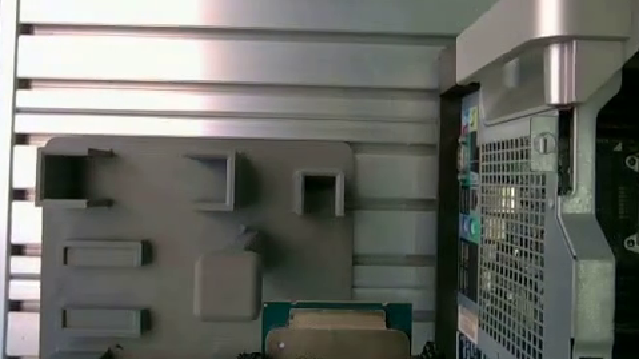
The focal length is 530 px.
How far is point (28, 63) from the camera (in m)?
0.379
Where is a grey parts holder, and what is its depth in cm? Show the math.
Position in the image: (160, 276)
Opposite edges: (42, 284), (351, 284)
Span in pixels = 351 - 42 = 309 px
Real span ≈ 21.7 cm
Distance from the camera = focal length · real span / span in pixels = 530 · 21.7 / 309 = 37.2 cm
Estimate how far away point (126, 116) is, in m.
0.378
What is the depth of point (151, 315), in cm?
36.9
